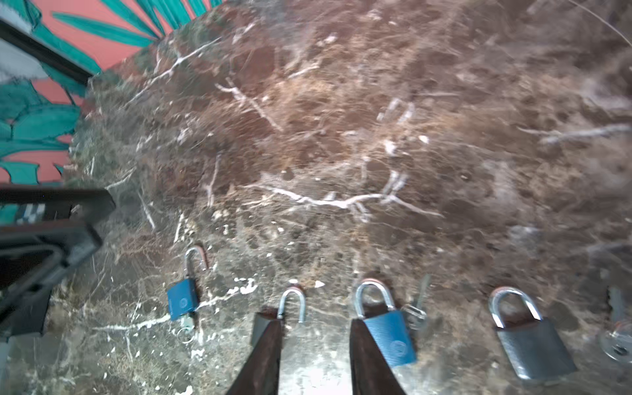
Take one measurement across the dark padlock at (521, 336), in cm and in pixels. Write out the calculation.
Physical size ≈ 3.3 cm
Edges: (503, 346), (551, 322)
Size in pixels = √((551 − 503)² + (346 − 322)²) = 54 px
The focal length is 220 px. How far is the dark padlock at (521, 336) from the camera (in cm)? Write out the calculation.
Distance from the camera = focal length × physical size ÷ size in pixels = 220 × 3.3 ÷ 54 = 13.4 cm
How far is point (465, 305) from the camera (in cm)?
16.9
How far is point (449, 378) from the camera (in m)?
0.164
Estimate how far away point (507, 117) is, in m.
0.186
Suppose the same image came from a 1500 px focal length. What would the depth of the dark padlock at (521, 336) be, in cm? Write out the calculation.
Distance from the camera = focal length × physical size ÷ size in pixels = 1500 × 3.3 ÷ 54 = 91.7 cm
